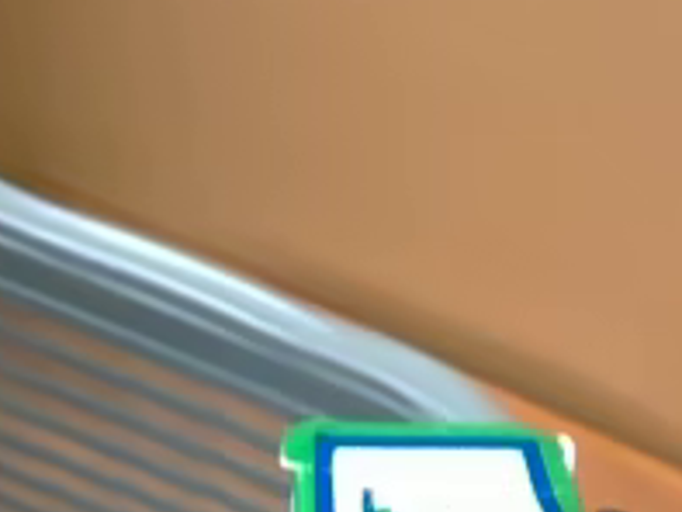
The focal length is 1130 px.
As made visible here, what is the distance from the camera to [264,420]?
16.20 inches

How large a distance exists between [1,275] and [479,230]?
0.298m

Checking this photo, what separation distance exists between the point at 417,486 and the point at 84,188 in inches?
28.10

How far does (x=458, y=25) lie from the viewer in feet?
1.796

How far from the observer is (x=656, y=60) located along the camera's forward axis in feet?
1.674

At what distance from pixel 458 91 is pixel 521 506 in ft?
1.639

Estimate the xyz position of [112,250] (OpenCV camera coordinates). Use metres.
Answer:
(-0.077, -0.002, 0.396)

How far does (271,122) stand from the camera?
0.653 metres

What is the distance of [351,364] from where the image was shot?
37.3cm

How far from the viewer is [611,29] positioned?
20.09 inches

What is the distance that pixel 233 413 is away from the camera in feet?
1.370

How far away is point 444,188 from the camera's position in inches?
24.76

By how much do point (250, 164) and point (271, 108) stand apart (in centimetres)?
5.2

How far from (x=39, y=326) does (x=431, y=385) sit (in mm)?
155

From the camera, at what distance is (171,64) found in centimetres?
65.8

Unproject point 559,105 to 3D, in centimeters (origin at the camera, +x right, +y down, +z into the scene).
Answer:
(11.0, -7.6, 55.3)

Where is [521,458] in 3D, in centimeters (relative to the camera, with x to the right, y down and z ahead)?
(1.5, 1.6, 9.2)
